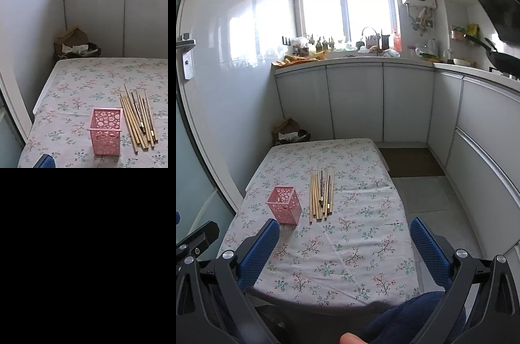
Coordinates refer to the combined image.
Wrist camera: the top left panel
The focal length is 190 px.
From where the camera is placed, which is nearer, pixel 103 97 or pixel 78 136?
pixel 78 136

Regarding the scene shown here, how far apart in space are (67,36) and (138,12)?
47.0cm

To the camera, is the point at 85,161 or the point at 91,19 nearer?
the point at 85,161

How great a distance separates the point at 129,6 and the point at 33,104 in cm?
82.0

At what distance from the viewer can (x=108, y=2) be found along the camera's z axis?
112.8 centimetres

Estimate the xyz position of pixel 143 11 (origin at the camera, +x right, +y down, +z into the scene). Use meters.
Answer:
(0.358, -0.479, 1.105)

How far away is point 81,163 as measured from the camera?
440mm

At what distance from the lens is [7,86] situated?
1.511 feet

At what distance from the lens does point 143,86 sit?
2.242 ft

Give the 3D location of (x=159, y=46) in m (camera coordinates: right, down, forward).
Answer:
(0.512, -0.273, 1.209)

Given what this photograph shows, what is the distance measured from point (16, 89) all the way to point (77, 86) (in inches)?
10.91

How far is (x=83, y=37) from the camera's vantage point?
1121mm

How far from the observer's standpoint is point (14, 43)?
701 millimetres

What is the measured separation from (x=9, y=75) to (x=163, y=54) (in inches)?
42.92

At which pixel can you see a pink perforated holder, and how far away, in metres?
(106, 132), 0.408 metres

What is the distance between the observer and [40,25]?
90.7cm

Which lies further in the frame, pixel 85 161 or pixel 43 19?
pixel 43 19

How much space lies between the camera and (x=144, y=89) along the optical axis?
67.0 cm
